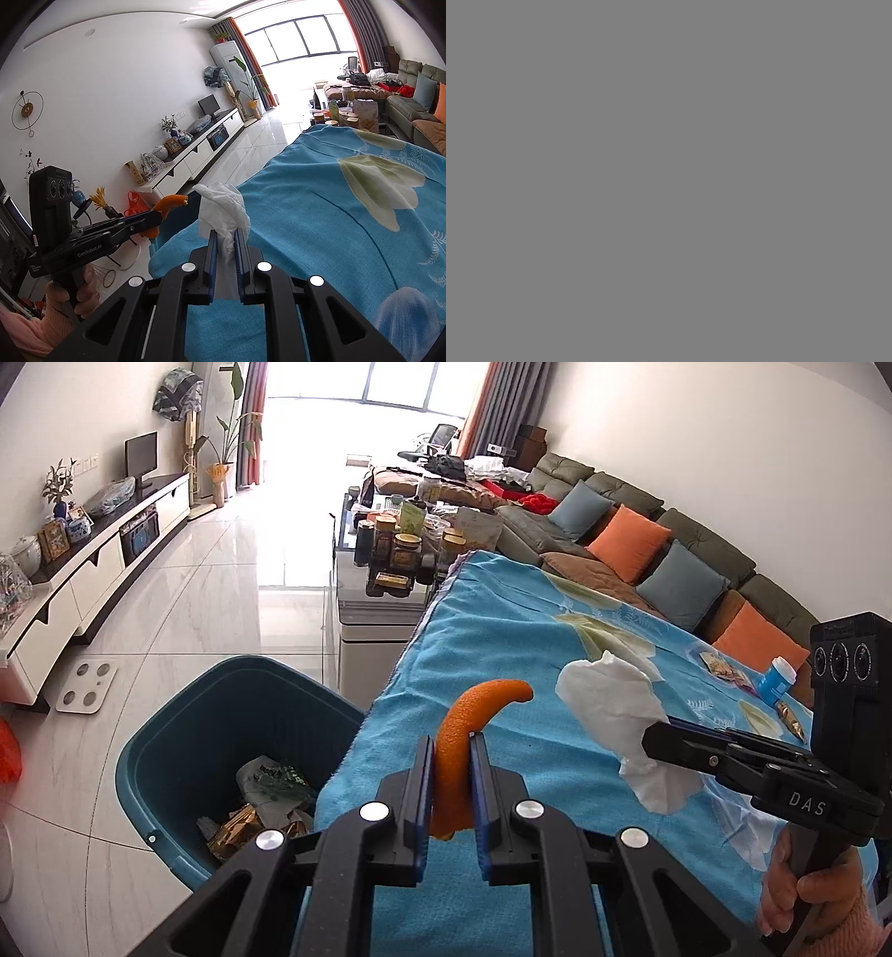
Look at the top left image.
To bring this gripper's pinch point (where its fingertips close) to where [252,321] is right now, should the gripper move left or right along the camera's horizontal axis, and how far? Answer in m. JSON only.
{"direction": "right", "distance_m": 0.026}

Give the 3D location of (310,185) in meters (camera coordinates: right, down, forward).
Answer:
(0.126, -0.011, 0.228)

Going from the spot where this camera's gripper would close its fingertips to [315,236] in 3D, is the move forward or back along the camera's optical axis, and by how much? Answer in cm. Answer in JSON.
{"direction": "forward", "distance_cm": 4.1}

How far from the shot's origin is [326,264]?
0.141m

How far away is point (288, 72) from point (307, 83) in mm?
595

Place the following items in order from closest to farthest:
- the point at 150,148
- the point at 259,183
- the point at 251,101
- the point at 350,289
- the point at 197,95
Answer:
the point at 350,289 → the point at 259,183 → the point at 150,148 → the point at 197,95 → the point at 251,101

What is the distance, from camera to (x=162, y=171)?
1.810 meters

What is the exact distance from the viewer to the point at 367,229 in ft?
0.459

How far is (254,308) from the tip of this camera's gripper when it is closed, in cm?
8.4

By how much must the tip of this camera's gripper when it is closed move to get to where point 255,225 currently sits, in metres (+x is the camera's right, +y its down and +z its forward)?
(0.040, 0.006, 0.091)

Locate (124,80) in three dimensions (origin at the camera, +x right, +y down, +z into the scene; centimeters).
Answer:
(-127.1, -143.1, 155.3)

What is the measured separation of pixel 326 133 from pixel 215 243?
13.83 inches

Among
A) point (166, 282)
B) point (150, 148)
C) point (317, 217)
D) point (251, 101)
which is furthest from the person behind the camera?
point (251, 101)

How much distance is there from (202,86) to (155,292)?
129.30 inches

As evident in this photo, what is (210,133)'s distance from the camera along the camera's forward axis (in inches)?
89.14

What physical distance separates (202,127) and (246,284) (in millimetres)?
2543

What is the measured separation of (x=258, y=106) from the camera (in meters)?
3.145

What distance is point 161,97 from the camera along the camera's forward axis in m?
2.022

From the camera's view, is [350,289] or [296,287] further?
[350,289]

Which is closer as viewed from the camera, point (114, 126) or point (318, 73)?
point (114, 126)

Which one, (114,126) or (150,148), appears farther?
(150,148)

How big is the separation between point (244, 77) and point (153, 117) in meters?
2.073

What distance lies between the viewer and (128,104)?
1.664 metres

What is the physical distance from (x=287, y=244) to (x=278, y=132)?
2503mm

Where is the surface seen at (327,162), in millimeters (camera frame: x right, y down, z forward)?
(161, -47, 230)

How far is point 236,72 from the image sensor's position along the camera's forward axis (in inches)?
110.37

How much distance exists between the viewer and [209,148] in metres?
2.244
